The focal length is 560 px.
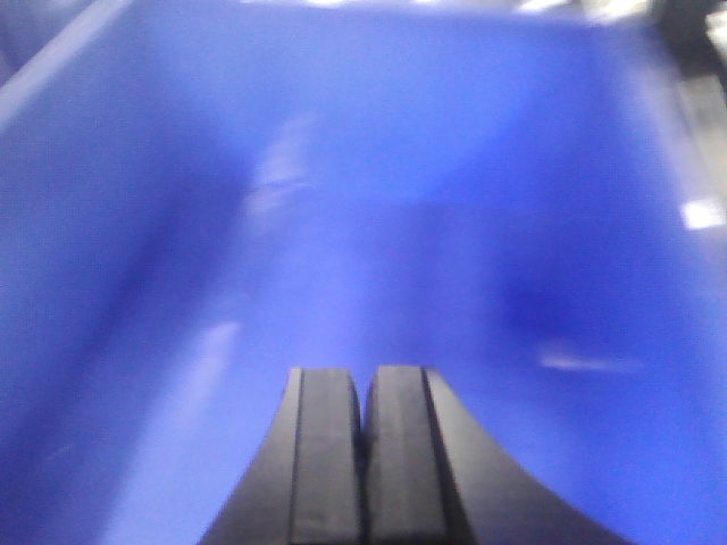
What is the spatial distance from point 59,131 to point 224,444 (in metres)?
0.207

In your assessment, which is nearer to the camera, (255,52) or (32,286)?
(32,286)

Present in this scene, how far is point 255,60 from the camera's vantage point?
432 mm

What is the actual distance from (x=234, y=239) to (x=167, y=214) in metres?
0.057

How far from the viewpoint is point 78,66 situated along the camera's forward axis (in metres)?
0.337

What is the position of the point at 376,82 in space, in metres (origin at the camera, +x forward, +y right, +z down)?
(0.431, 0.010, -0.131)

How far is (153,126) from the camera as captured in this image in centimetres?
42.7

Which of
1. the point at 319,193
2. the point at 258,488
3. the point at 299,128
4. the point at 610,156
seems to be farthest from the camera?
the point at 319,193

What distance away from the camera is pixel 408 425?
94mm

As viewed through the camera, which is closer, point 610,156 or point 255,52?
point 610,156

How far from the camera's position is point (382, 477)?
3.29 inches

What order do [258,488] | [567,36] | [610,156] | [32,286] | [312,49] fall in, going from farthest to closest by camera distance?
[312,49] > [567,36] > [610,156] > [32,286] > [258,488]

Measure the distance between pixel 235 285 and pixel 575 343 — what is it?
24.6cm

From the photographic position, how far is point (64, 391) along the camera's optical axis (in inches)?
13.71

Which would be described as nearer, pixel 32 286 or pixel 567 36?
pixel 32 286

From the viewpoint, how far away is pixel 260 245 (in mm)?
461

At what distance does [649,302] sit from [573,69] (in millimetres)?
204

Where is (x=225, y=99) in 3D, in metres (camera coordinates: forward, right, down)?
(0.457, -0.112, -0.125)

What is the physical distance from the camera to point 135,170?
0.409 metres

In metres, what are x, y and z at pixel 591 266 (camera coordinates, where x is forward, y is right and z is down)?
(0.357, 0.143, 0.008)

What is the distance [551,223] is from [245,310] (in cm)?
25.1

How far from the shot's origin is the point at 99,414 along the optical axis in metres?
0.353

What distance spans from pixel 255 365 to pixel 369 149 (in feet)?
0.663
